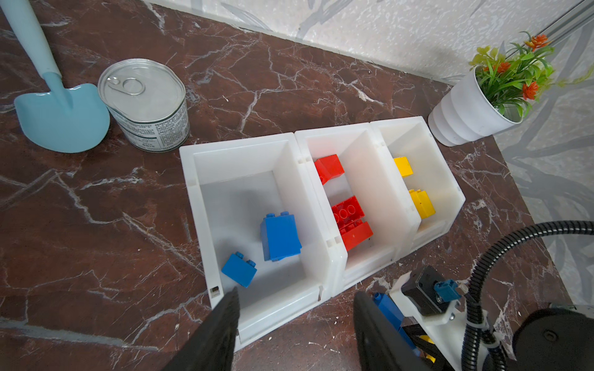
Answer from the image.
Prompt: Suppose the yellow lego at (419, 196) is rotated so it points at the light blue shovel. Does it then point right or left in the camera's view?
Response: left

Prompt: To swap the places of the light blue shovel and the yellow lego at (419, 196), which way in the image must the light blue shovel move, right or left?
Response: right

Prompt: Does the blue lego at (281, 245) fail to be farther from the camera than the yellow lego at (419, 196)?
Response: yes

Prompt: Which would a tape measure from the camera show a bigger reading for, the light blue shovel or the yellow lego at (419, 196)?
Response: the yellow lego

